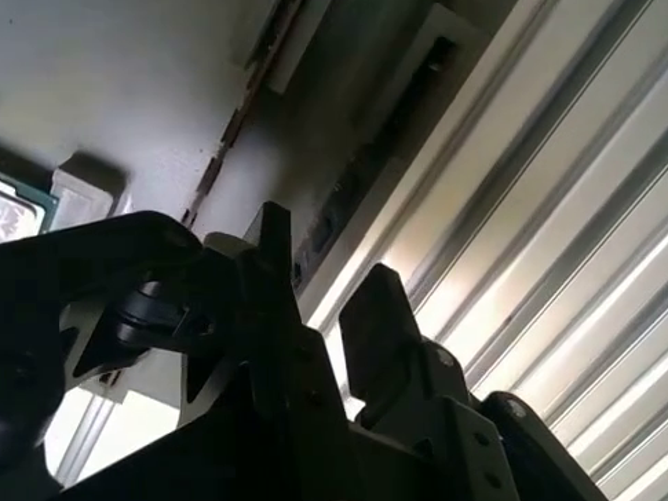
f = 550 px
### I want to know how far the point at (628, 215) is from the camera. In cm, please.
~18.4cm.

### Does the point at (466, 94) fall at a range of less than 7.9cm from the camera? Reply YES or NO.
NO.

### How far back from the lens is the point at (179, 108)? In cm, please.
~15.2cm.

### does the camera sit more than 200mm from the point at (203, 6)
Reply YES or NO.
NO.

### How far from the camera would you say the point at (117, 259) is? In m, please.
~0.093m.

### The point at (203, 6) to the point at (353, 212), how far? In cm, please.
~6.7cm.

